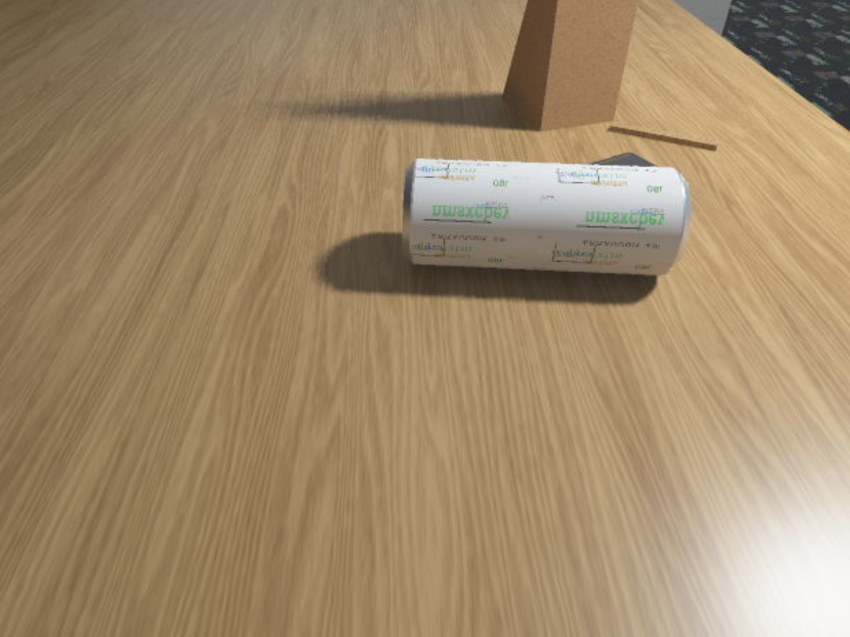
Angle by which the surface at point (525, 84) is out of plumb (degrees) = 0
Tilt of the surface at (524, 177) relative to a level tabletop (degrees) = 15
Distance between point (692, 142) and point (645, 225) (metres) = 0.19
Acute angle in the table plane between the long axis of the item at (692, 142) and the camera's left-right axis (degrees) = 27
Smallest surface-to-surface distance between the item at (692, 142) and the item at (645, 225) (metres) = 0.14
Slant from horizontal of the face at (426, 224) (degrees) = 72
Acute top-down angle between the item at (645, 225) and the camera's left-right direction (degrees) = 4
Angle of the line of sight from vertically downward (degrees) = 50
